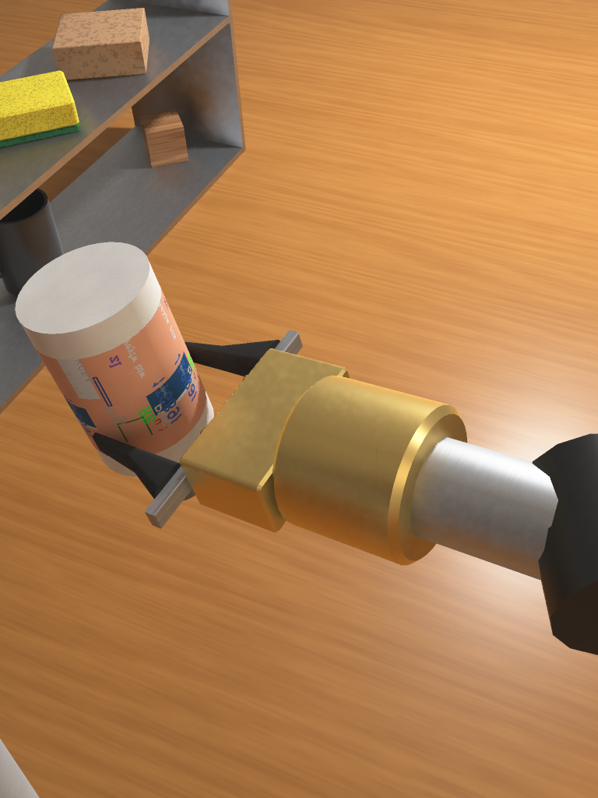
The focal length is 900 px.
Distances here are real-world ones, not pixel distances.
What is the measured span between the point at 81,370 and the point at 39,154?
0.471 meters

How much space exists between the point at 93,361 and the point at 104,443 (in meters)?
0.047

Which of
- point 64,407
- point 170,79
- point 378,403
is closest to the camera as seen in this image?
point 378,403

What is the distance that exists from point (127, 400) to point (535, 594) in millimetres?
378

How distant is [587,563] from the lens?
11.51 inches

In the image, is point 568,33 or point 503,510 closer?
point 503,510

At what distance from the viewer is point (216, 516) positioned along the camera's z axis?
0.712m

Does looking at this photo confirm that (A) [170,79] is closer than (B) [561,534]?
No

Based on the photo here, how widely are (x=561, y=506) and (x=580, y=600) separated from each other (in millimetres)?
34

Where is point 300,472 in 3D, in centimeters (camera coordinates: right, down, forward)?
(0.0, 2.9, 35.2)

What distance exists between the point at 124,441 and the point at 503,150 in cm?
79.5

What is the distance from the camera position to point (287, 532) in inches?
27.48

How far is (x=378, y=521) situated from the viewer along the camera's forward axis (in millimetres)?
337

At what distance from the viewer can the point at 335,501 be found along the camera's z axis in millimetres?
345

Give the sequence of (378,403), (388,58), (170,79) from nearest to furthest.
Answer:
(378,403)
(170,79)
(388,58)

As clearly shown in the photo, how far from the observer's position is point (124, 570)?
2.234 ft

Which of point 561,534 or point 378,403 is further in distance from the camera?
point 378,403

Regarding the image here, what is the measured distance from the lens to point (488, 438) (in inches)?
29.76

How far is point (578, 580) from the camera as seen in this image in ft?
0.958

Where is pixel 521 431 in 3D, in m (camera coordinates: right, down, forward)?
(0.188, 0.027, 0.760)

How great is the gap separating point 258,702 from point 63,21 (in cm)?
69.2

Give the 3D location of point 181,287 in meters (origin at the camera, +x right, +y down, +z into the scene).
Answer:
(-0.121, -0.113, 0.918)

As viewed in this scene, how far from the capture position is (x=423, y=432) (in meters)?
0.337
